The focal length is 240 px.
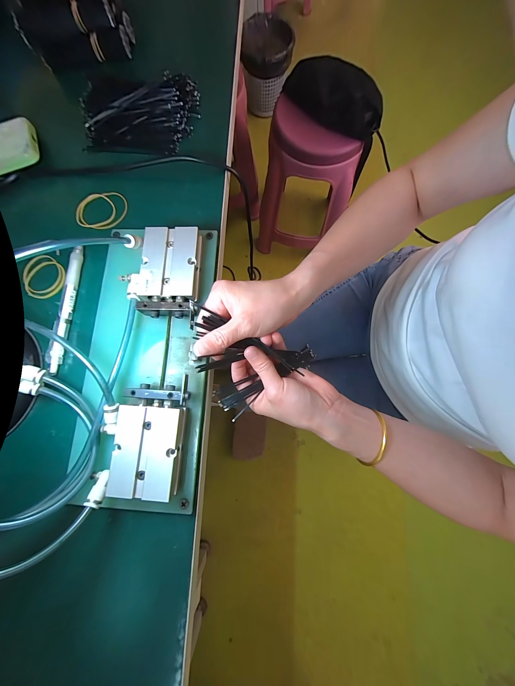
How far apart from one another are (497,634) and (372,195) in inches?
56.09

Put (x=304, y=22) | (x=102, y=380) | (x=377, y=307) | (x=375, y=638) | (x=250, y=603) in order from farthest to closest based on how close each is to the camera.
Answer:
(x=304, y=22) → (x=250, y=603) → (x=375, y=638) → (x=377, y=307) → (x=102, y=380)

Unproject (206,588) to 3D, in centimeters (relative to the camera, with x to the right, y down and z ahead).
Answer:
(-18.2, 88.6, 85.1)

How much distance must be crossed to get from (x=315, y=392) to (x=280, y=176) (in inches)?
33.88

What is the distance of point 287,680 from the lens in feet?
2.60

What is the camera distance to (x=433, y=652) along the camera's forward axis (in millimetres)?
773

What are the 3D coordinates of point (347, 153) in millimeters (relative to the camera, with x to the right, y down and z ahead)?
(244, -515, 639)

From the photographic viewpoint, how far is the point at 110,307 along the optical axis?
0.809 feet

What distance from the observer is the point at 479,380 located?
0.620ft

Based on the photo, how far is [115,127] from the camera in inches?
11.42

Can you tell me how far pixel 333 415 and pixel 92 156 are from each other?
0.42 m

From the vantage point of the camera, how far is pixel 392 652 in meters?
0.77

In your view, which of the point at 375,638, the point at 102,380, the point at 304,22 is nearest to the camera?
the point at 102,380

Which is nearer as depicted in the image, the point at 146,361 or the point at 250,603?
the point at 146,361

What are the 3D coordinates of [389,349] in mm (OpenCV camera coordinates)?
(200, 10, 357)

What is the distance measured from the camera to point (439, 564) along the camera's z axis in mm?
822

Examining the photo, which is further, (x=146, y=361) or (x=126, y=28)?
(x=126, y=28)

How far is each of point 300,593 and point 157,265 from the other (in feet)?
3.85

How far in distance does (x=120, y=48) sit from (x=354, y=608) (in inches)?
57.67

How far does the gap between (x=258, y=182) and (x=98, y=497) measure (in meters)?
1.15

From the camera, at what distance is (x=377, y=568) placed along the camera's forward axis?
81.6cm

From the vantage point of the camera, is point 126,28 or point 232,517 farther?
point 232,517

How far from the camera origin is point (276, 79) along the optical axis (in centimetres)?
105.2
